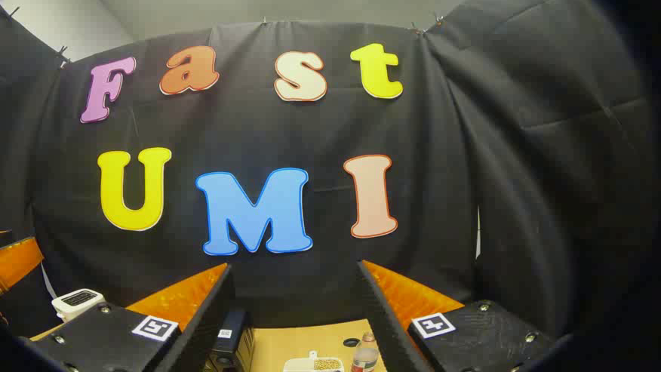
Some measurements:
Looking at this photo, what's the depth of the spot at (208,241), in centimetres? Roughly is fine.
Along the camera's viewing axis, the spot at (208,241) is 65 cm out.
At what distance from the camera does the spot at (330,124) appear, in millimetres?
Seen from the camera, the spot at (330,124) lies at a depth of 760 mm.
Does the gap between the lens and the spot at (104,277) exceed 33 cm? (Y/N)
Y.
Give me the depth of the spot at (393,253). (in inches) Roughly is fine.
Relative to the camera, the spot at (393,253) sits at a depth of 31 in.
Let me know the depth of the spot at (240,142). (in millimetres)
From the lens, the spot at (240,142) is about 694 mm away.
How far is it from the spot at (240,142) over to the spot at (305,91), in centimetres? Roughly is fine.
The real-world distance between the spot at (240,142) and the spot at (305,91) is approximately 30 cm.
